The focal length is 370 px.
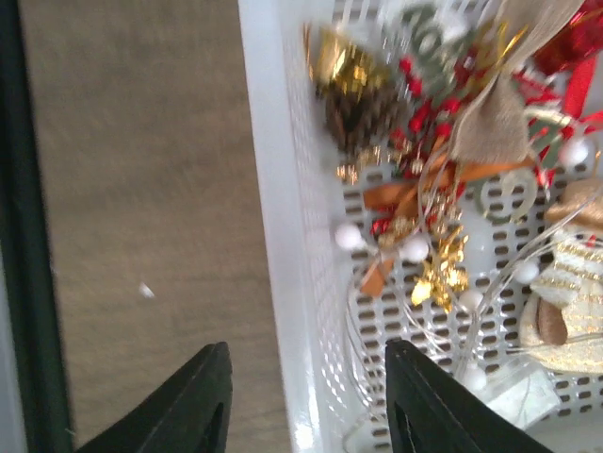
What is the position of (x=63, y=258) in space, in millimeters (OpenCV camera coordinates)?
(-149, 17, 225)

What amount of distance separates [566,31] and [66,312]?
0.340 meters

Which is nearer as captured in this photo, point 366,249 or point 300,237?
point 300,237

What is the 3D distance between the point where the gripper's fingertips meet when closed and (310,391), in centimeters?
4.6

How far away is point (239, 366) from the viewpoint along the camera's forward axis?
234 millimetres

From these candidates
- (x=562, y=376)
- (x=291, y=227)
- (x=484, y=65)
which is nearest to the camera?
(x=291, y=227)

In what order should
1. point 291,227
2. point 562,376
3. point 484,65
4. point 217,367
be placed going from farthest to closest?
point 562,376 → point 484,65 → point 291,227 → point 217,367

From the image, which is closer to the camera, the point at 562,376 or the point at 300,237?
the point at 300,237

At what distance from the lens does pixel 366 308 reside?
0.235 metres

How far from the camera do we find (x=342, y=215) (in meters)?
0.233

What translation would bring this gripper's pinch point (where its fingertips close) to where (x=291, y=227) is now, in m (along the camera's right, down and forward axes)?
(-0.006, -0.035, 0.039)

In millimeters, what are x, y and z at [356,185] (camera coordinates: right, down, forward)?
(32, -28, 234)

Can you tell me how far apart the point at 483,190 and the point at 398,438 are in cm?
19.5

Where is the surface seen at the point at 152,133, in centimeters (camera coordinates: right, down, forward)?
(-9.6, -6.0, 22.9)

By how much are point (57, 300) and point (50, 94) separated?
12.7cm

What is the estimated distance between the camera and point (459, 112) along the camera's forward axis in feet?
0.714

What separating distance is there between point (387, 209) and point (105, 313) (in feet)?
0.611

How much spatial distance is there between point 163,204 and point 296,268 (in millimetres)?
132

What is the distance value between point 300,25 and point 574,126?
7.05 inches

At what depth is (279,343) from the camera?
0.430 feet

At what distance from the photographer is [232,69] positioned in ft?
0.766

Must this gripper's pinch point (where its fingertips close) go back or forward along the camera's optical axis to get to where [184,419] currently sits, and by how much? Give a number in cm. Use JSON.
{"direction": "back", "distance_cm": 3.0}

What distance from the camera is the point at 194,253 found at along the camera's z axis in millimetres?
231

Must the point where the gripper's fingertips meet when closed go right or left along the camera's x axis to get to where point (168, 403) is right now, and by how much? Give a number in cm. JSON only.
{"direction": "left", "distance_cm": 2.4}

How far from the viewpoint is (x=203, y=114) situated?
232 millimetres

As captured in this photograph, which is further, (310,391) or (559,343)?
(559,343)

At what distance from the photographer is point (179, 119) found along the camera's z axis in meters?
0.231
